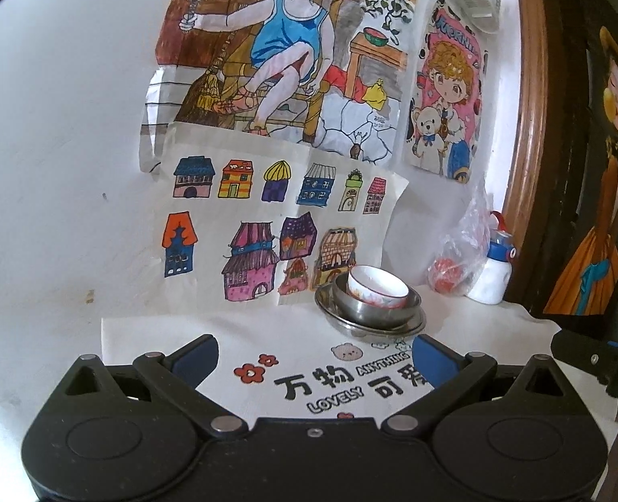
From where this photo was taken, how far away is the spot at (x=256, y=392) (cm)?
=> 26.1cm
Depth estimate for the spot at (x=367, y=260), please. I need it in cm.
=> 51.3cm
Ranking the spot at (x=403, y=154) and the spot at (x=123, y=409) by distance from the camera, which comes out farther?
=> the spot at (x=403, y=154)
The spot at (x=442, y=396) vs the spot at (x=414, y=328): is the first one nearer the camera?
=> yes
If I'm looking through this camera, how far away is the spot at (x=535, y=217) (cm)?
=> 59.1cm
